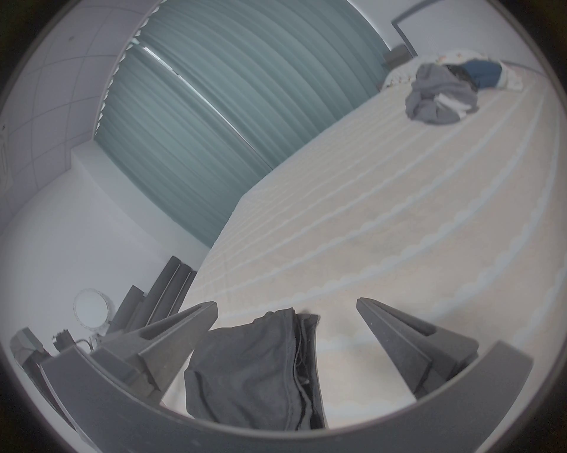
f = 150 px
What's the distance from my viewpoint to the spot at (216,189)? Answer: 1712 mm
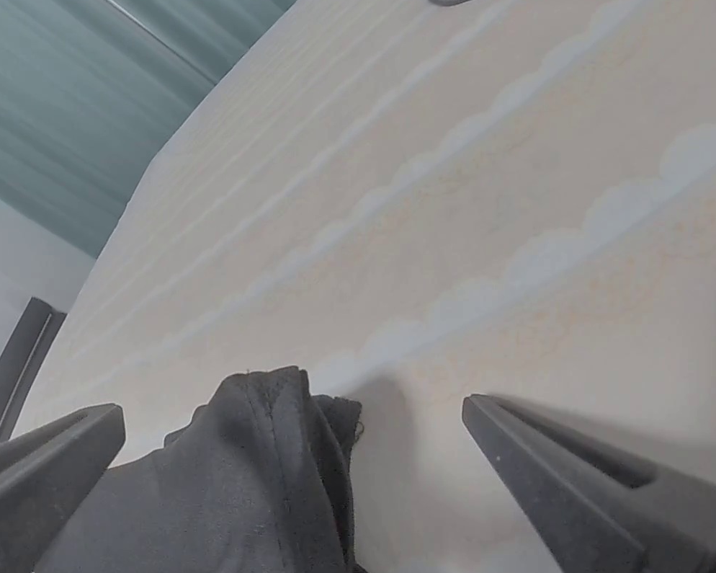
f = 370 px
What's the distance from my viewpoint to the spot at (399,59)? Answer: 236 mm
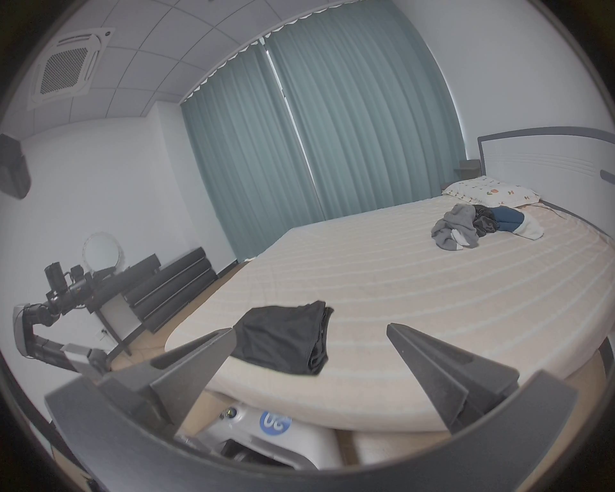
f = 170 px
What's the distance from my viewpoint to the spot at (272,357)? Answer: 357 mm
